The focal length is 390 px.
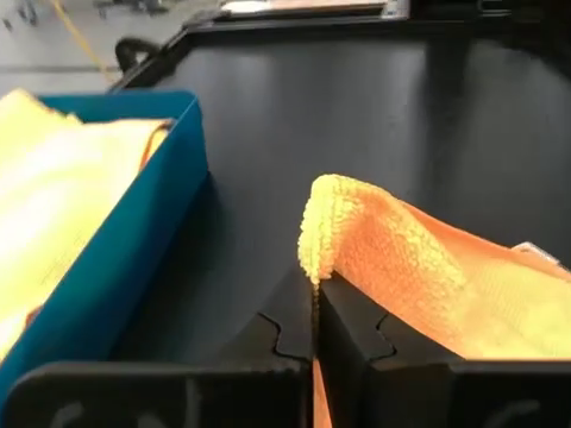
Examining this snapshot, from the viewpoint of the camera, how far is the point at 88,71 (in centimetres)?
297.1

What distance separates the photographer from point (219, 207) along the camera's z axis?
29.6 cm

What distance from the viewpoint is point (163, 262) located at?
0.861 ft

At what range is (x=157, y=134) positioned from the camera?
0.262 metres

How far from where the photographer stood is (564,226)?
0.779 feet

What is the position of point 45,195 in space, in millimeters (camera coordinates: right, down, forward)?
(-145, -11, 228)

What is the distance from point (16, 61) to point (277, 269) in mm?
4232

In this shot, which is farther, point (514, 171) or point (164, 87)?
point (164, 87)

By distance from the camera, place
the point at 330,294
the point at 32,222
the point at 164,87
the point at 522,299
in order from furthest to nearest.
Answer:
the point at 164,87, the point at 32,222, the point at 522,299, the point at 330,294

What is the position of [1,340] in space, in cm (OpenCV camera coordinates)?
(-12.5, 5.6, 16.4)

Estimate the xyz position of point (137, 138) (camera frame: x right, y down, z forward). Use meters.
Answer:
(-0.101, -0.051, 0.260)

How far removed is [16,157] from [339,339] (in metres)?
0.281

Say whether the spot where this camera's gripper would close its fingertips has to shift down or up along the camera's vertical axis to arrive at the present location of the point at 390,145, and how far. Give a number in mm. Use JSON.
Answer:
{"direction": "up", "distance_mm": 77}

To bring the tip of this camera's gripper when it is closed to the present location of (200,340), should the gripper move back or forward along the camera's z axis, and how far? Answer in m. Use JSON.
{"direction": "forward", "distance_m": 0.106}

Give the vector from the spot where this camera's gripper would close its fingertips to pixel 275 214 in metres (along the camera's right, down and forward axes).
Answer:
(-0.015, -0.020, 0.171)

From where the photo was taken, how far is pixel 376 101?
372 mm

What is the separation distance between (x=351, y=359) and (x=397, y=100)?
1.123ft

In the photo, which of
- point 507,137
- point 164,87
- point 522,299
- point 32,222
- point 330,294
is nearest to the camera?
point 330,294

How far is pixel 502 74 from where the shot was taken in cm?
37.6

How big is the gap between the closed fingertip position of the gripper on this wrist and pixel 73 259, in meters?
0.153

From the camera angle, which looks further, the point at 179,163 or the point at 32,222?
the point at 179,163

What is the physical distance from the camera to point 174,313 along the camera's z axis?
231 millimetres

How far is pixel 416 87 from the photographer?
38.1 centimetres

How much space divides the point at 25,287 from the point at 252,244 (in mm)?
132

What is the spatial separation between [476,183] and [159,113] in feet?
0.811

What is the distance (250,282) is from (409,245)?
134 mm
